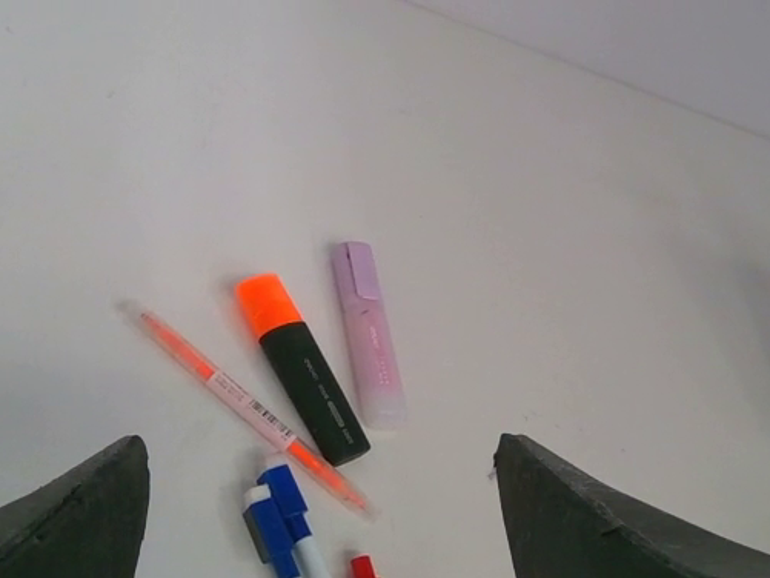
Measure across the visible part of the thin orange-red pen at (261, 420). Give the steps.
Physical size ≈ 15.6 cm
Edges: (127, 303), (370, 515)
Apparent size = √((370 - 127)² + (515 - 303)²) = 322 px
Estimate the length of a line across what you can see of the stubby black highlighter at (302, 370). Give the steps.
Physical size ≈ 10.6 cm
Edges: (252, 278), (350, 459)
Apparent size = √((350 - 252)² + (459 - 278)²) = 206 px
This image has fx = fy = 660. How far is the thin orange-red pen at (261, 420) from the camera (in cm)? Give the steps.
Depth = focal length × physical size / apparent size = 660 × 15.6 / 322 = 32.0 cm
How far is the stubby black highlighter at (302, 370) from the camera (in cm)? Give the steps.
Depth = focal length × physical size / apparent size = 660 × 10.6 / 206 = 34.0 cm
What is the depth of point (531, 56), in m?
0.65
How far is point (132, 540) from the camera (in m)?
0.13
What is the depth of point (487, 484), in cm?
34.5
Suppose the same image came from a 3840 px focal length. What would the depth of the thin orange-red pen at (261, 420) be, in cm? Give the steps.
Depth = focal length × physical size / apparent size = 3840 × 15.6 / 322 = 186.0 cm
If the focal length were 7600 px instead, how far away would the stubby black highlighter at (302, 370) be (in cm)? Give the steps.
Depth = focal length × physical size / apparent size = 7600 × 10.6 / 206 = 391.1 cm
